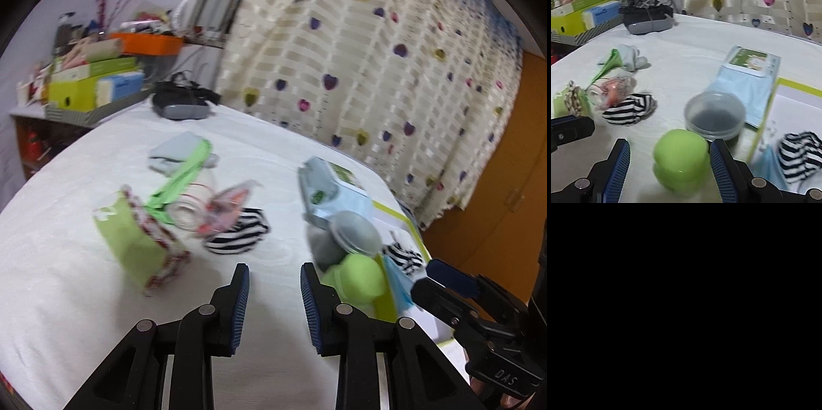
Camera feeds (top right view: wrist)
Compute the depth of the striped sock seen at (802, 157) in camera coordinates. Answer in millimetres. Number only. 170
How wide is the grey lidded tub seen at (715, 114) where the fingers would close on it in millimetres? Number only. 69
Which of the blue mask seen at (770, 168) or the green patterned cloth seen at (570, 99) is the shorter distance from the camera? blue mask
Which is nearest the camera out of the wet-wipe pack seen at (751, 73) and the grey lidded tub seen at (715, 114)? grey lidded tub
